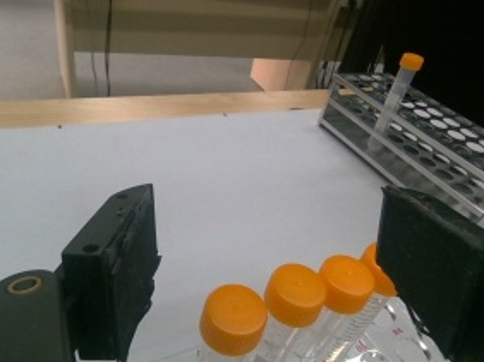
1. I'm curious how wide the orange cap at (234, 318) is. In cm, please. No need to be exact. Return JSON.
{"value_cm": 2}
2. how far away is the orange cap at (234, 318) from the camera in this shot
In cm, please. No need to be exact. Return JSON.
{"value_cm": 12}
